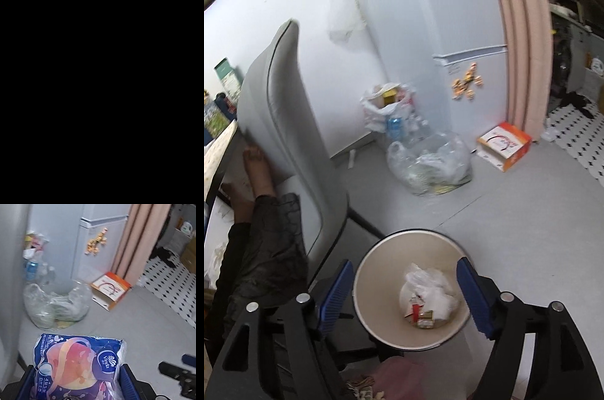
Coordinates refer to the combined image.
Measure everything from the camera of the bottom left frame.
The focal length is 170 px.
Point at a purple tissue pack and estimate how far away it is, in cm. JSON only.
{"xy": [77, 368], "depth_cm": 10.4}
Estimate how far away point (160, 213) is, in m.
0.773
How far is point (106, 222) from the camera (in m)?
0.787
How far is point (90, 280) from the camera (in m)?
1.110
